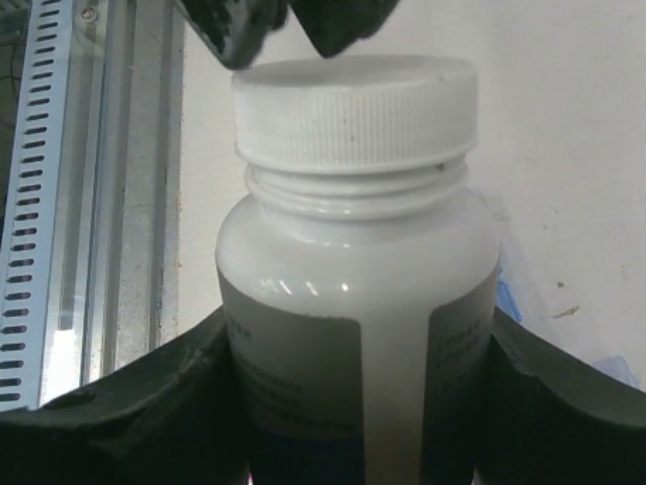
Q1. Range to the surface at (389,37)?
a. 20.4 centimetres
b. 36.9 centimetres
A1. b. 36.9 centimetres

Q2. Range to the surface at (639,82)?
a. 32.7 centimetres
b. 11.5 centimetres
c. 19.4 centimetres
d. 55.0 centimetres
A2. a. 32.7 centimetres

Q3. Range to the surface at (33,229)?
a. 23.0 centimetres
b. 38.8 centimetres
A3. b. 38.8 centimetres

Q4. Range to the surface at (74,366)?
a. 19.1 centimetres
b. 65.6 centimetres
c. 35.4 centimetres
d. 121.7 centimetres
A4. c. 35.4 centimetres

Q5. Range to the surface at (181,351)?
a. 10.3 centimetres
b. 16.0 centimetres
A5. a. 10.3 centimetres

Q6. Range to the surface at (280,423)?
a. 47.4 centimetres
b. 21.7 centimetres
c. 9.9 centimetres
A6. c. 9.9 centimetres

